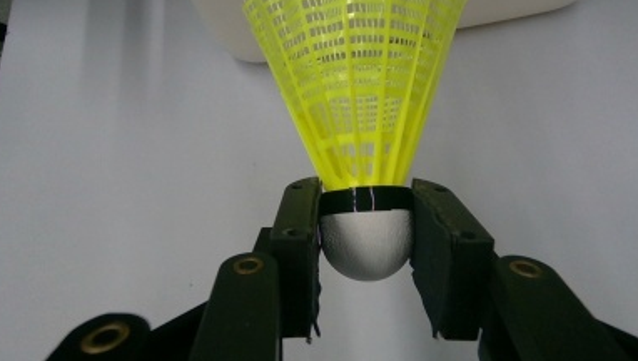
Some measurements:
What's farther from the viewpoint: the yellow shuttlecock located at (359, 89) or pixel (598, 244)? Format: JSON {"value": "pixel (598, 244)"}
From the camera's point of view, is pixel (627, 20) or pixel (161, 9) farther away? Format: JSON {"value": "pixel (161, 9)"}
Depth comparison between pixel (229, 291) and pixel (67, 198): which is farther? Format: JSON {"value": "pixel (67, 198)"}
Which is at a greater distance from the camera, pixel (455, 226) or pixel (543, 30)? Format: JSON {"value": "pixel (543, 30)"}
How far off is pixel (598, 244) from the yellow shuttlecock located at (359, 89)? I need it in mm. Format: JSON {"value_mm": 162}
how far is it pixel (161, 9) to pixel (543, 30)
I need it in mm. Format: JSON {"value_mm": 264}
